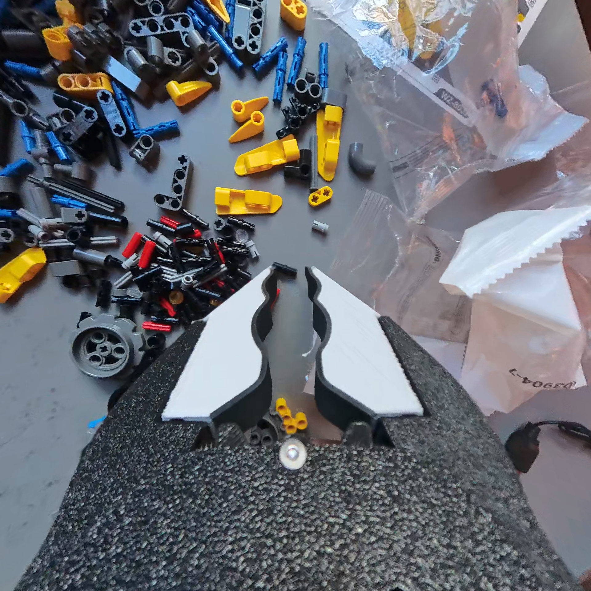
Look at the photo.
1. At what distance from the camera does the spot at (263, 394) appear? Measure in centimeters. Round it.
That's 7 cm.
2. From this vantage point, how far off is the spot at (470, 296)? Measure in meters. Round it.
About 0.10 m from the camera.
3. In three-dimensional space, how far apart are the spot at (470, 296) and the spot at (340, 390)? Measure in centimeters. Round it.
My estimate is 7 cm.
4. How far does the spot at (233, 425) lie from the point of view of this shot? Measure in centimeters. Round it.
The depth is 6 cm.
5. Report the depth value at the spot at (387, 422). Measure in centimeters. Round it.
It's roughly 6 cm from the lens.
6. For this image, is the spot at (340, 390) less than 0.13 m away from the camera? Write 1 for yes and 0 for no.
1
